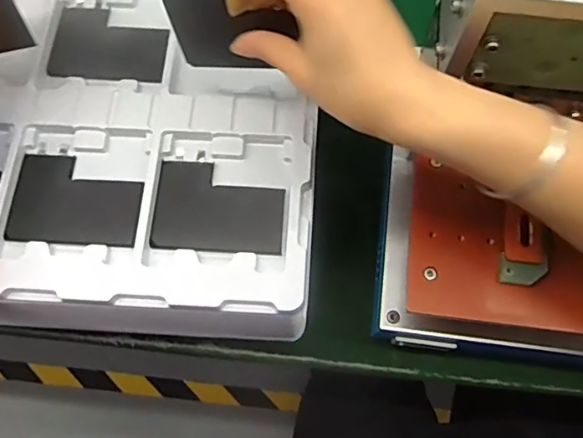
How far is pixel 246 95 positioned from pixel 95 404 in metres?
0.898

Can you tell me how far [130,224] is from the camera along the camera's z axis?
34.1 centimetres

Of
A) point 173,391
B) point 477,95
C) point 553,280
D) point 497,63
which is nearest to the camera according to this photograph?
point 477,95

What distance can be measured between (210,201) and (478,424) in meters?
0.453

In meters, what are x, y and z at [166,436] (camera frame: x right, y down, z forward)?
(-0.255, 0.443, 1.028)

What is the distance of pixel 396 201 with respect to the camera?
1.336ft

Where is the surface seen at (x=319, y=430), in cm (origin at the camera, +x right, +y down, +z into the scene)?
(3.5, 25.7, 61.4)

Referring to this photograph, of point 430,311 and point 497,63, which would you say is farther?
point 430,311

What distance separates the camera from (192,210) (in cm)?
35.4

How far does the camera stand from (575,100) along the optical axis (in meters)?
0.343

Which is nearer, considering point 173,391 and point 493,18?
point 493,18

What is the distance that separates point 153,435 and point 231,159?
2.753 feet

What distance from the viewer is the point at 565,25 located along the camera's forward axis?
0.276 meters

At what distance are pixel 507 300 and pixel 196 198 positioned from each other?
22.6cm

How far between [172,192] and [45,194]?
8.9 centimetres

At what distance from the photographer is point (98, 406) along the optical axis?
1.035m

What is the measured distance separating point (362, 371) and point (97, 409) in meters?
0.782

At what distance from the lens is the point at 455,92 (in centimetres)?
26.4

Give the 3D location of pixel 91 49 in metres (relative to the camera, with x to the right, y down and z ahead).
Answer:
(-0.226, -0.191, 0.580)

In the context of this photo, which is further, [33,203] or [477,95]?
[33,203]

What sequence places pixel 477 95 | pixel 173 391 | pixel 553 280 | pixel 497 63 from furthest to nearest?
pixel 173 391 → pixel 553 280 → pixel 497 63 → pixel 477 95

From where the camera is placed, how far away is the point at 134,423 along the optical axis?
1.023 metres

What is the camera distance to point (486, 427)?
1.957 feet
